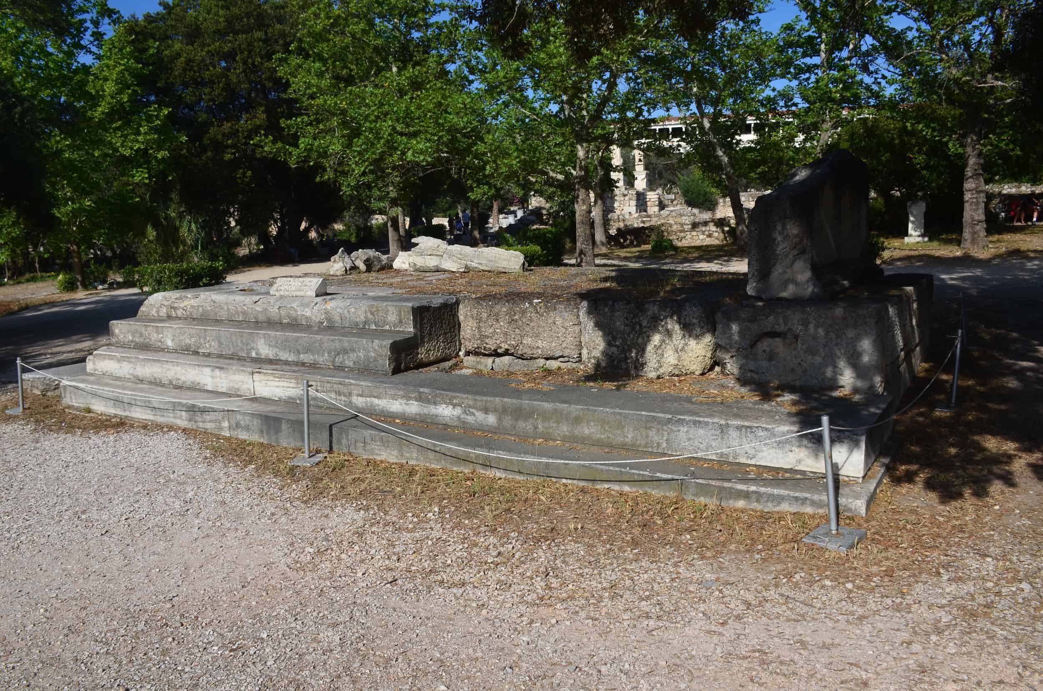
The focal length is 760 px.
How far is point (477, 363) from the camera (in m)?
7.305
